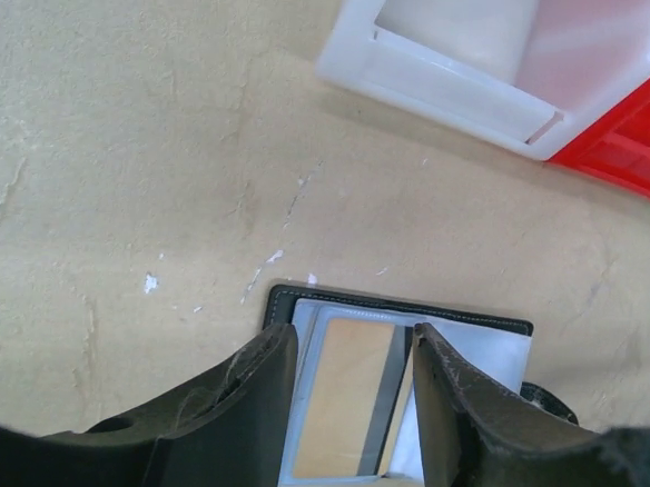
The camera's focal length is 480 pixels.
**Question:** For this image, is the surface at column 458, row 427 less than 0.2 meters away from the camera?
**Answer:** yes

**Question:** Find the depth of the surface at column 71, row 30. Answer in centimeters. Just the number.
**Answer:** 18.7

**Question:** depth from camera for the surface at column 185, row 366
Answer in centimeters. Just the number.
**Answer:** 22.4

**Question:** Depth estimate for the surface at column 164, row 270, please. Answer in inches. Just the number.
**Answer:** 8.4

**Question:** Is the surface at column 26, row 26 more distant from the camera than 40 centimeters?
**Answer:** no

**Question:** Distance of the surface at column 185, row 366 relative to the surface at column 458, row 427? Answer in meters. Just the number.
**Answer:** 0.177

